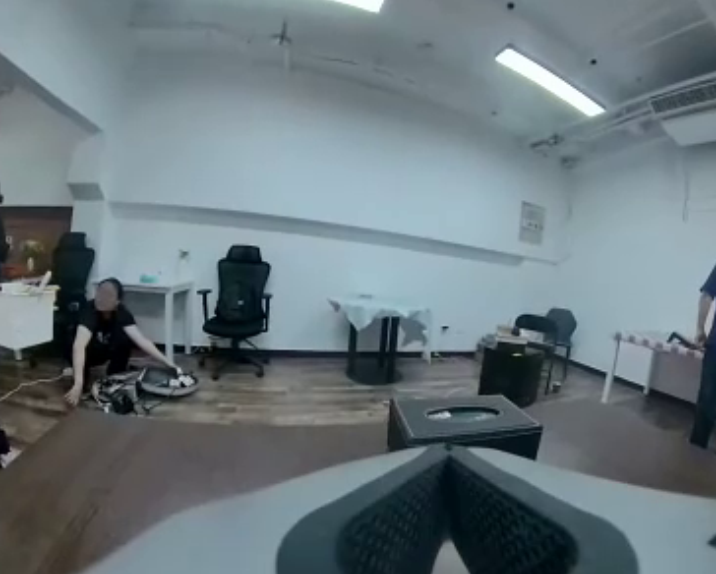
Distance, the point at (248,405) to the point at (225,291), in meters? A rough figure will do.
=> 1.32 m.
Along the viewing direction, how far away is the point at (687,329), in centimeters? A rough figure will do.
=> 196 cm.
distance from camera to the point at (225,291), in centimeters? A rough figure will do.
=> 313 cm.
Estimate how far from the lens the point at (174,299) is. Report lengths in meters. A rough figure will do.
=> 3.20 m.
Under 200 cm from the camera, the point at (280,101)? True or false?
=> False.
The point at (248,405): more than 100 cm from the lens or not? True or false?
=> True.
